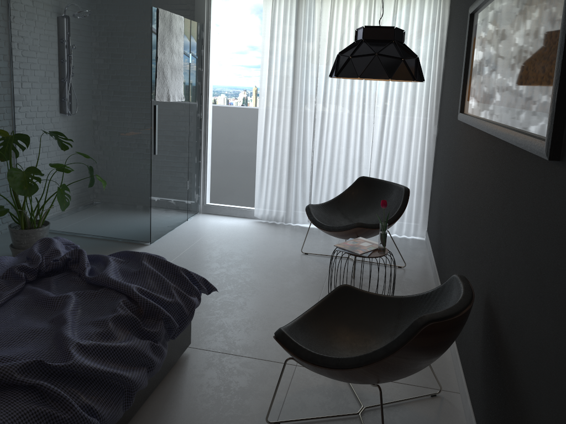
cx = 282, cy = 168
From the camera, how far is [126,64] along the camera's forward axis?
424 cm

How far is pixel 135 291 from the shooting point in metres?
2.07

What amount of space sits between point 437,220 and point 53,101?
3.59 meters

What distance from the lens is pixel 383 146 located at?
16.5 ft

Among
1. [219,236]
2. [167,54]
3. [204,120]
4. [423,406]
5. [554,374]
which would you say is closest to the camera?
[554,374]

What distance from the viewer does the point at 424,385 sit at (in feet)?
8.35

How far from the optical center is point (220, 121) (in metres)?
5.46

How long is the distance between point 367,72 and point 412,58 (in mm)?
304

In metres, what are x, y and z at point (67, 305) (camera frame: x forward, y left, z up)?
(1.99, 0.88, -0.56)

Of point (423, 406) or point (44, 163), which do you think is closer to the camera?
point (423, 406)

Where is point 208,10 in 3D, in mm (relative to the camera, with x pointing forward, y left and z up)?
(5235, 803, 1699)

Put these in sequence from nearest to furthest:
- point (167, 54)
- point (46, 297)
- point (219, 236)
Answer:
1. point (46, 297)
2. point (167, 54)
3. point (219, 236)

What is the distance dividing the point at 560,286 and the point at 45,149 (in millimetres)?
4415

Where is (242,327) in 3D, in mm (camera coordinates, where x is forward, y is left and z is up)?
(3055, 254, -994)

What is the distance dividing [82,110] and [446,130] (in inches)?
126

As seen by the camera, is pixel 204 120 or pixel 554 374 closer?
pixel 554 374

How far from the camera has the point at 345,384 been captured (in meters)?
2.52

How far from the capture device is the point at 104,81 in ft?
14.1

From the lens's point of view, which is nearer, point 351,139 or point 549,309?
point 549,309

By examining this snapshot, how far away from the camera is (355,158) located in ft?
16.7

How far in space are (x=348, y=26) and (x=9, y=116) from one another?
3.35 metres

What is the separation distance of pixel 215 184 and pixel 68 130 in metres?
1.72

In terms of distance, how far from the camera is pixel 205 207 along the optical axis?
5.60 m
